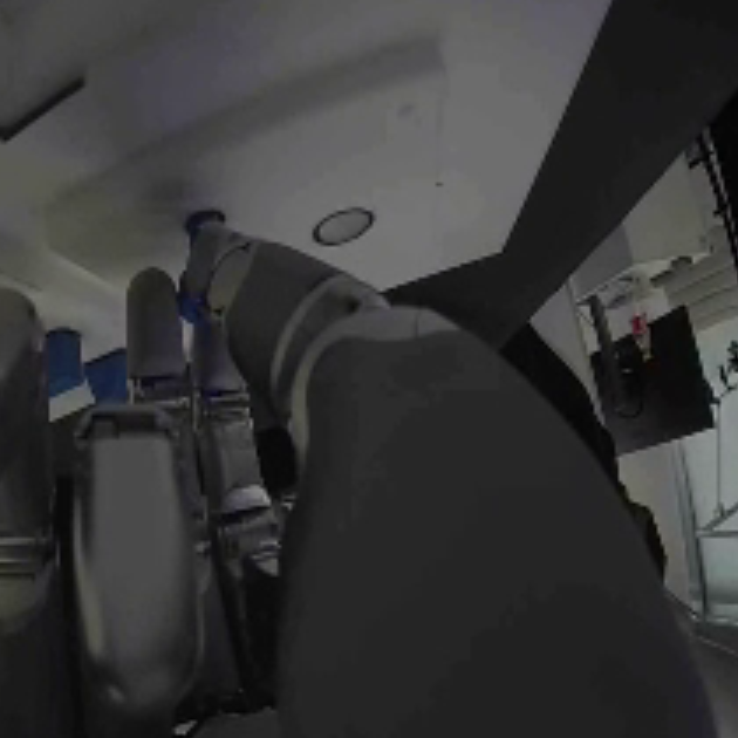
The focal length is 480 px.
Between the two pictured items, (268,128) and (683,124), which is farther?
(683,124)

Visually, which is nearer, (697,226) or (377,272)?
(377,272)

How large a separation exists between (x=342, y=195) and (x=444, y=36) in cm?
5.8

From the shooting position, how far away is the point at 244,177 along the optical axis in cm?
12.4

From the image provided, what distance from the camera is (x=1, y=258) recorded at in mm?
110

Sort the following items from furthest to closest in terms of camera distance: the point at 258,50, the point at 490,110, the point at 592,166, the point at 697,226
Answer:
the point at 697,226 > the point at 592,166 > the point at 490,110 > the point at 258,50

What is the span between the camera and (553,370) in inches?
57.46

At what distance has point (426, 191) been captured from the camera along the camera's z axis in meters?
0.168

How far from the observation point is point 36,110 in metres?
0.059

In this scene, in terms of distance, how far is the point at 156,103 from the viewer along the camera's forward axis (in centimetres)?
9.0

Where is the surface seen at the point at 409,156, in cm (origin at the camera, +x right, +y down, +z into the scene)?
(1.3, -5.3, 14.2)

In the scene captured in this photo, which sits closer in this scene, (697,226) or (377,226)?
(377,226)

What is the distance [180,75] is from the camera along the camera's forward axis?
86 millimetres

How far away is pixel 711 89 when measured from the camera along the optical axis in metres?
0.154

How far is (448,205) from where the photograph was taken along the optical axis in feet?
0.611

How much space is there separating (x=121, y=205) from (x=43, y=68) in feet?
0.206

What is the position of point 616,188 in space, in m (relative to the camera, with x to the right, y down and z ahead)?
(0.132, -0.079, 0.229)

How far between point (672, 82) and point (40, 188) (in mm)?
204

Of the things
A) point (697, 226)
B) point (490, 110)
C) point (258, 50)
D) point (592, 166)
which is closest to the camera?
point (258, 50)

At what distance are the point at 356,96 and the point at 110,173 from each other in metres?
0.063

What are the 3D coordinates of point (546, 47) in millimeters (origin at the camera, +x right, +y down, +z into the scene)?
(49, -70, 114)

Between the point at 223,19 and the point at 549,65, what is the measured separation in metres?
0.091
